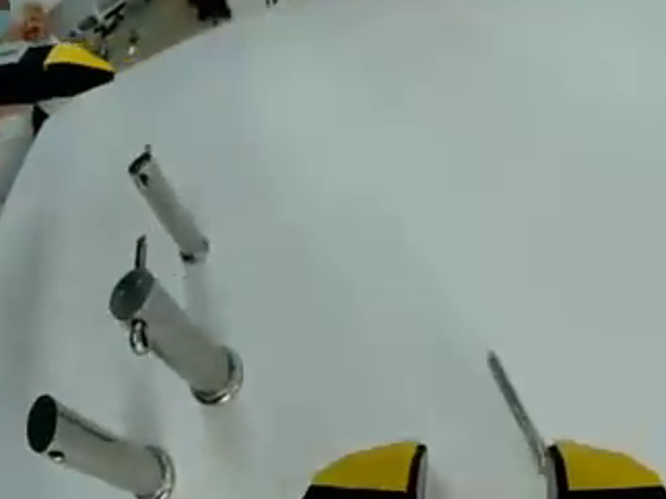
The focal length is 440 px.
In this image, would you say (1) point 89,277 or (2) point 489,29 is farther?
(2) point 489,29

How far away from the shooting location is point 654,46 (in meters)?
0.28

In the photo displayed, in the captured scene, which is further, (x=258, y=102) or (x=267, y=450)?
(x=258, y=102)

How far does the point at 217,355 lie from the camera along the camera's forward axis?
0.17m

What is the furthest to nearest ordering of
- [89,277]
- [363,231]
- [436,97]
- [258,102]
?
1. [258,102]
2. [436,97]
3. [89,277]
4. [363,231]

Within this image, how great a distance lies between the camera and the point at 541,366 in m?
0.14

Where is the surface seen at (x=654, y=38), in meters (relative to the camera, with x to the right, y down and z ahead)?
(0.278, -0.202, 0.286)

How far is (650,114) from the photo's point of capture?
219 millimetres

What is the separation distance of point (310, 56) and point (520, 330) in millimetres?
300

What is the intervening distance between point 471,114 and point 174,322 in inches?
8.13

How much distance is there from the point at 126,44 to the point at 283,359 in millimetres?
4095

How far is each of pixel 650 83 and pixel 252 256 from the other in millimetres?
295

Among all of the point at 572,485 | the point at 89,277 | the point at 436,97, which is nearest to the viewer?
the point at 572,485

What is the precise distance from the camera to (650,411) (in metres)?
0.12

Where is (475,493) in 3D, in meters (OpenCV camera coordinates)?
(0.042, 0.082, 0.123)

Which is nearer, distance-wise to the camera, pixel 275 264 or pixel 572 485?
pixel 572 485

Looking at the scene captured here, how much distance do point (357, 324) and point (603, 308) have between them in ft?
0.33

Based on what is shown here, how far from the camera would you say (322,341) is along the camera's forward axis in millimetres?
177

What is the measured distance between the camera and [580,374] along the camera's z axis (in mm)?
137

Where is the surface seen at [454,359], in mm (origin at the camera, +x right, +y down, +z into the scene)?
(45, 42, 157)

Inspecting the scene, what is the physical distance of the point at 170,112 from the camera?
1.178 feet

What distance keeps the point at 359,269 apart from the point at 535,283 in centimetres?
7.7

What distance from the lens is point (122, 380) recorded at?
192 mm
